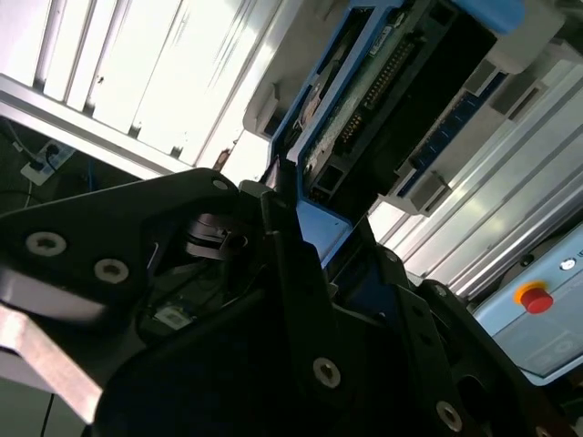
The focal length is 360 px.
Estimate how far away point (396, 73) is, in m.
0.11
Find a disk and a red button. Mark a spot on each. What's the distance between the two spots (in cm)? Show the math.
Disk: at (364, 101), depth ≈ 11.9 cm
Red button: at (535, 297), depth ≈ 38.8 cm
Gap across the image ≈ 27.3 cm
Depth gap = 38.8 − 11.9 = 26.9 cm
Distance = √(gap across the image² + depth gap²) = √(27.3² + 26.9²) = 38.3 cm
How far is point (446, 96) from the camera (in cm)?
11.2
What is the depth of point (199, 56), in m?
0.29
